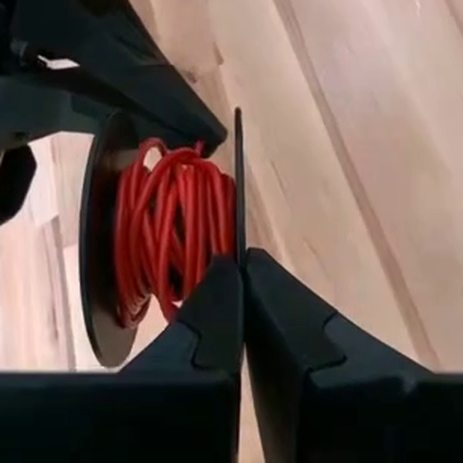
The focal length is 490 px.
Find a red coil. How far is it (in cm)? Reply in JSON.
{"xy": [177, 196], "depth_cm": 12.3}
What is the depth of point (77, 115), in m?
0.176
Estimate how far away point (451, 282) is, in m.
0.213
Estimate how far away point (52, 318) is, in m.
0.379
